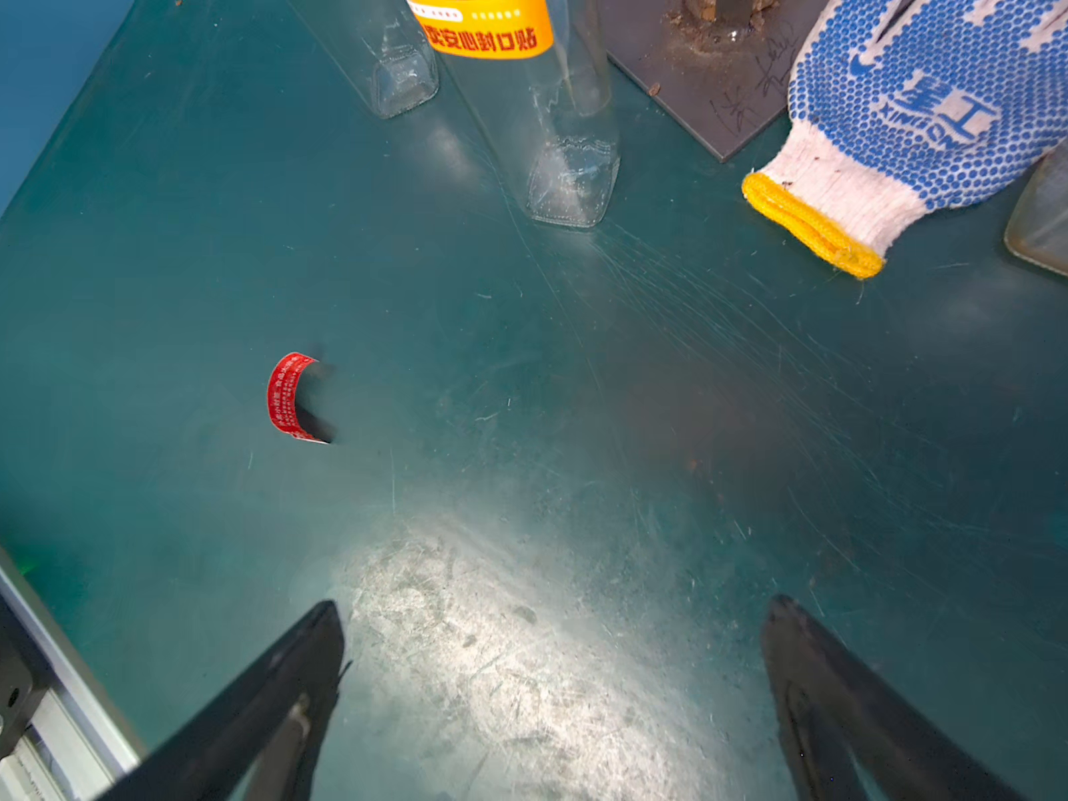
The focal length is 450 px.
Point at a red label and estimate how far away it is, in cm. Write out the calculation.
Position in the image: (282, 390)
Edge pixels: (289, 354), (296, 438)
Apparent size = sqrt((296 - 289)**2 + (438 - 354)**2) = 84 px
True size ~ 5.0 cm
Distance = focal length * true size / apparent size = 450 * 5.0 / 84 = 26.8 cm
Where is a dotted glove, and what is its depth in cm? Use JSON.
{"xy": [936, 90], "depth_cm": 22.4}
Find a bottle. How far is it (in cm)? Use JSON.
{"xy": [522, 51], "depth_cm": 17.2}
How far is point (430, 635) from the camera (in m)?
0.239
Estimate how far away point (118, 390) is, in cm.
34.3
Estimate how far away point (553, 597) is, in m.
0.226
